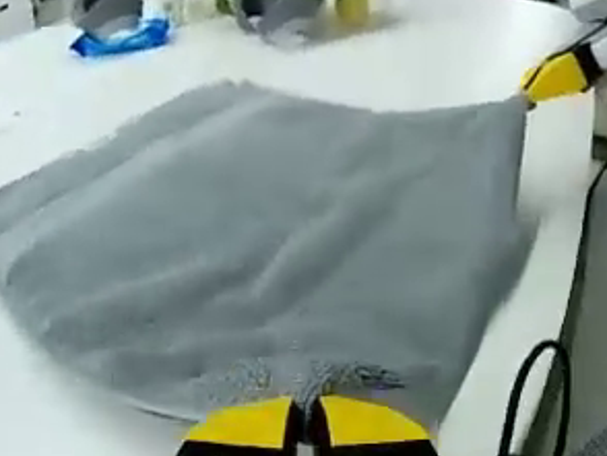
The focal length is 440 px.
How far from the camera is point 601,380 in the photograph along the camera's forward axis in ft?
0.550

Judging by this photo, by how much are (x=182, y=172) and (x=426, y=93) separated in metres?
0.329

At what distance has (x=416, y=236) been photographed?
26.3 cm

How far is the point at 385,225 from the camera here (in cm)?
27.0

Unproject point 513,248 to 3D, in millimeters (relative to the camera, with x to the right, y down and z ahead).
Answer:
(140, 15, 269)

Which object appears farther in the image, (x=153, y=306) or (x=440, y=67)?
(x=440, y=67)

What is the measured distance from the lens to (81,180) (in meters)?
0.318

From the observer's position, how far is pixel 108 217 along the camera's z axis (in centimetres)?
27.2

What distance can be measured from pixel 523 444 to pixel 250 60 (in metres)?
0.570

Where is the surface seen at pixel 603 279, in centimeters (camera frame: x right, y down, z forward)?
(19.1, 3.7, 23.1)

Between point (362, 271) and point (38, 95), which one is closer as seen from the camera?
point (362, 271)

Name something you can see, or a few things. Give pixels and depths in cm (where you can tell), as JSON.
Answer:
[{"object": "black cable", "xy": [515, 399]}, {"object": "grey towel", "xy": [267, 234], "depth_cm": 26.8}]

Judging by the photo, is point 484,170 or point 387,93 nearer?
point 484,170

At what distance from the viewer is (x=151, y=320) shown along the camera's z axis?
0.214m

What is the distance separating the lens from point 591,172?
0.371 m

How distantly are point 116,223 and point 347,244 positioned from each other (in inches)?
5.90

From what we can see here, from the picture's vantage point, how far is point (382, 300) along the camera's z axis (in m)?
0.227

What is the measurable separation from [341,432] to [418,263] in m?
0.171
